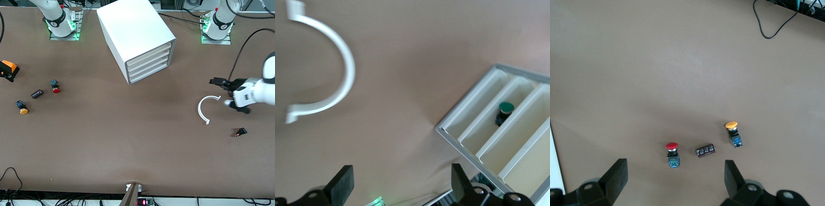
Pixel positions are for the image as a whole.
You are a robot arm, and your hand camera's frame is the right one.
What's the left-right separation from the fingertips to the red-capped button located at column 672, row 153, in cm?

About 3.8 cm to the left, I think.

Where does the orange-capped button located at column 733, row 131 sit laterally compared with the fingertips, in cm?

Roughly 16.0 cm to the right.

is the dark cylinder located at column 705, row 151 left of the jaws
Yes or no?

No

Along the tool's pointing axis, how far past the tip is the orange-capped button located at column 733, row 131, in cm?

It's 36.4 cm.

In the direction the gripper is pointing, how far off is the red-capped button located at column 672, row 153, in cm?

Looks like 37.3 cm.

